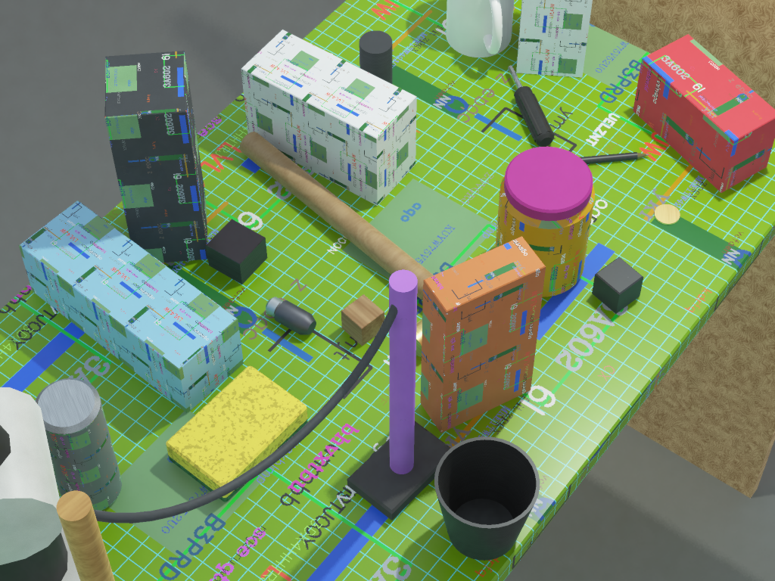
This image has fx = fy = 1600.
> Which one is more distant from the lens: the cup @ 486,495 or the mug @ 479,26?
I'd go with the mug.
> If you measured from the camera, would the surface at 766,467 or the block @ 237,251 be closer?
The block @ 237,251.
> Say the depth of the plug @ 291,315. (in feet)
The depth is 4.8 ft.
